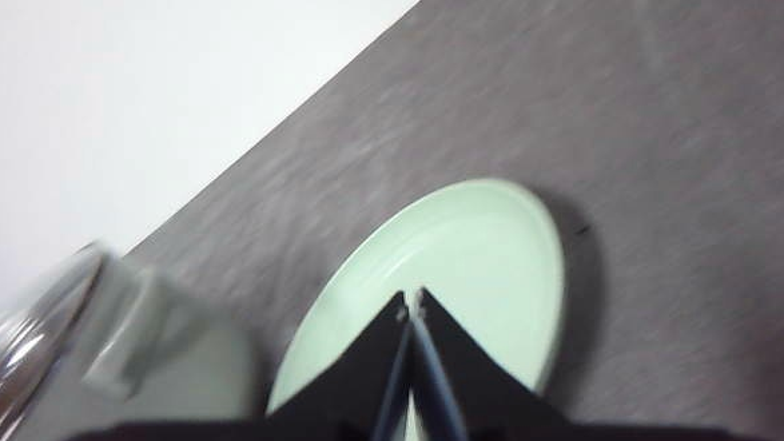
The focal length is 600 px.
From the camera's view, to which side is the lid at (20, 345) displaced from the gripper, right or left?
left

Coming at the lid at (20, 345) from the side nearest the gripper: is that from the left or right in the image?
right

